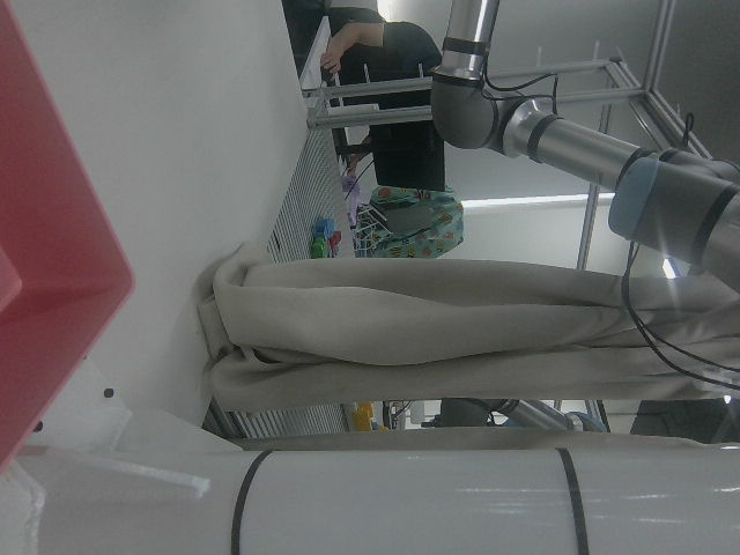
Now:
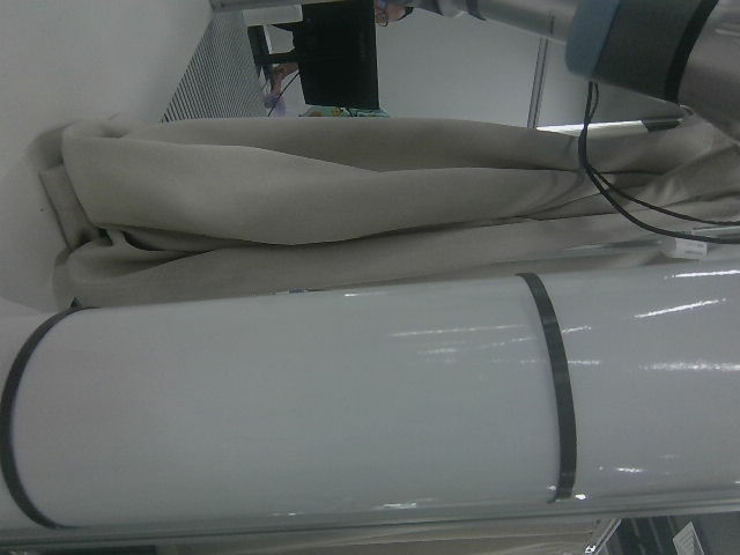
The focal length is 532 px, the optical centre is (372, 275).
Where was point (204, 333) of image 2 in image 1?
[351, 481]
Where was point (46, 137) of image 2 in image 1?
[202, 275]
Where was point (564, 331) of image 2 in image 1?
[584, 497]
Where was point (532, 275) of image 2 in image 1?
[565, 451]
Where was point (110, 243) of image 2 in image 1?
[243, 357]
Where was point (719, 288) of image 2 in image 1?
[694, 473]
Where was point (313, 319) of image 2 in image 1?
[421, 476]
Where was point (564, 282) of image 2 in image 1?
[587, 460]
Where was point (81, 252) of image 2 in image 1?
[223, 366]
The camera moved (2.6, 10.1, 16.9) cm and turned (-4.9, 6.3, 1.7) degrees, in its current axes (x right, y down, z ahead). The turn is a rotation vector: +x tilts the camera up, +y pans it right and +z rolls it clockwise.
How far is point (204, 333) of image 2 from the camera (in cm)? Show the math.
Same point in image 1: (351, 481)
Lens distortion: small
With the camera's turn undone = (351, 481) rotated by (4.9, -6.3, -1.7) degrees = (299, 433)
Parallax in y = 433 - 333 = 100 px
Pixels from centre = 433 - 275 = 158 px
Depth = (focal length * move down - pixels from centre * move ahead) / parallax = (532 * 10.1 - 158 * 16.9) / 100 = (5373.2 - 2670.2) / 100 = 2703 / 100 = 27.0 cm
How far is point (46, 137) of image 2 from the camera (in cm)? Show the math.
Same point in image 1: (202, 275)
Lens distortion: small
With the camera's turn undone = (202, 275) rotated by (4.9, -6.3, -1.7) degrees = (134, 235)
Parallax in y = 235 - 137 = 98 px
Pixels from centre = 235 - 275 = -40 px
Depth = (focal length * move down - pixels from centre * move ahead) / parallax = (532 * 10.1 - (-40) * 16.9) / 98 = (5373.2 - (-676)) / 98 = 6049.2 / 98 = 61.7 cm
